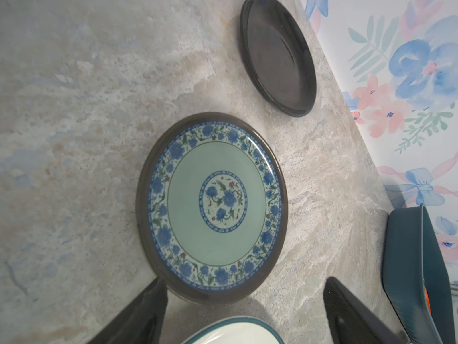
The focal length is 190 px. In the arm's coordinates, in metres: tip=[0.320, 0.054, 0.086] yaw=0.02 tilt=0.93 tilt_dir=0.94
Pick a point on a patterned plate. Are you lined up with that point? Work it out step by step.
Patterned plate: pixel (211, 198)
Going straight down, the gripper lands at: (186, 265)
Error right in the image ≈ 0.020 m
Error up in the image ≈ 0.049 m
Image right, in the arm's axes = (cos(yaw), sin(yaw)) = (cos(0.02), sin(0.02)) = (1.000, 0.020)
Image up, in the arm's axes = (-sin(yaw), cos(yaw)) = (-0.020, 1.000)
Move = error right × image right + error up × image up = 0.020 × (1.000, 0.020) + 0.049 × (-0.020, 1.000) = (0.019, 0.049) m
Target = tip + move = (0.320, 0.054) + (0.019, 0.049) = (0.339, 0.103) m
Distance to move = √(0.019² + 0.049²) = 0.053 m
Lined up (within 0.02 m)? 0.053 ≥ 0.02, so no
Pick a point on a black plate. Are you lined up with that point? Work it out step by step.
Black plate: pixel (276, 50)
Going straight down, the gripper lands at: (186, 265)
Error right in the image ≈ 0.108 m
Error up in the image ≈ 0.246 m
Image right, in the arm's axes = (cos(yaw), sin(yaw)) = (cos(0.02), sin(0.02)) = (1.000, 0.020)
Image up, in the arm's axes = (-sin(yaw), cos(yaw)) = (-0.020, 1.000)
Move = error right × image right + error up × image up = 0.108 × (1.000, 0.020) + 0.246 × (-0.020, 1.000) = (0.103, 0.248) m
Target = tip + move = (0.320, 0.054) + (0.103, 0.248) = (0.423, 0.302) m
Distance to move = √(0.103² + 0.248²) = 0.269 m
Lined up (within 0.02 m)? 0.269 ≥ 0.02, so no
